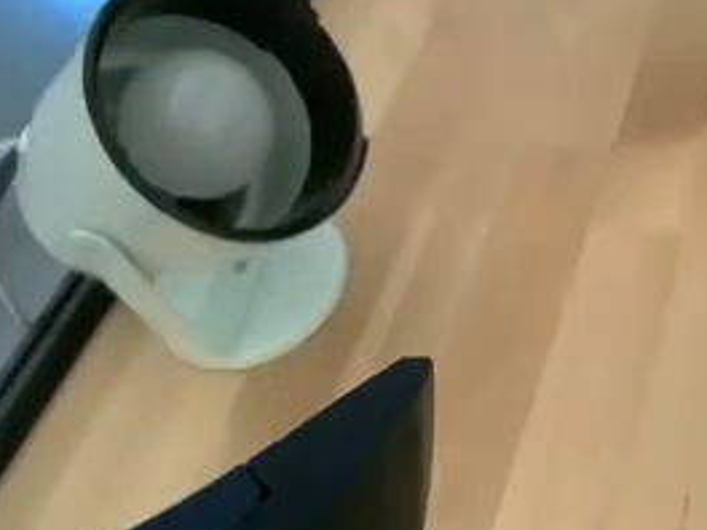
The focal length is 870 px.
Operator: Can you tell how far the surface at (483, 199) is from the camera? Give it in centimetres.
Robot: I'd estimate 45.8 cm.
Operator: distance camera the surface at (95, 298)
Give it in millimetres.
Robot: Its depth is about 487 mm.
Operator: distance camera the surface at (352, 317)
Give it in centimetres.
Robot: Looks like 43.9 cm.
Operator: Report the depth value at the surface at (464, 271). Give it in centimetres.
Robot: Somewhere near 43.4 cm.
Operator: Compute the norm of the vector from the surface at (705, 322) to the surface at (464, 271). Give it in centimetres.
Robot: About 12.1 cm apart.
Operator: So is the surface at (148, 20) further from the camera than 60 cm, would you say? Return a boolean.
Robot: false
